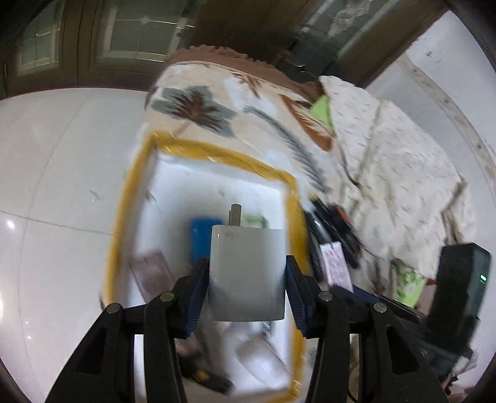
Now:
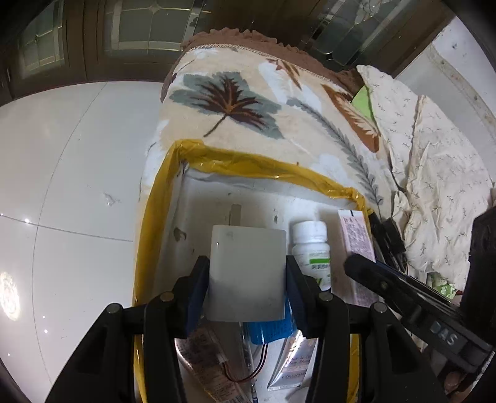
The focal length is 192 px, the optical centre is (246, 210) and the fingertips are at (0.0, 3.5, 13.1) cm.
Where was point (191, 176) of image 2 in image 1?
[160, 159]
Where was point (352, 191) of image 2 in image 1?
[283, 173]
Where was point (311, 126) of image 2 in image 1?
[262, 129]
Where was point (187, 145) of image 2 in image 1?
[159, 135]
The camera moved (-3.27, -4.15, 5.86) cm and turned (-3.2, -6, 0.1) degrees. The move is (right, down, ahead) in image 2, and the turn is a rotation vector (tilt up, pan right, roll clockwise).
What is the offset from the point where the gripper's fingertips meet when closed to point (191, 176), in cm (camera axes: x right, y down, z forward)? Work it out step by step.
Match in image 1: (160, 159)
Lens distortion: too large to triangulate
Estimated depth ~ 14.6 cm
Right of the camera ~ -4.4 cm
Down from the camera ~ -2.7 cm
From the fingertips = (right, down, depth) - fingertips = (-4.4, -2.7, 14.6) - (0.0, 3.5, 13.1) = (-4.4, -6.2, 1.5) cm
Would closing now pinch that exact spot? no
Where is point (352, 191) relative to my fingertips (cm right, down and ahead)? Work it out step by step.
Match in image 1: (283, 173)
Lens distortion: too large to triangulate
Estimated depth ~ 16.8 cm
Right of the camera ~ 10.5 cm
Down from the camera ~ -1.9 cm
From the fingertips = (right, down, depth) - fingertips = (10.5, -1.9, 16.8) - (0.0, 3.5, 13.1) = (10.5, -5.4, 3.7) cm
Would closing now pinch that exact spot? no
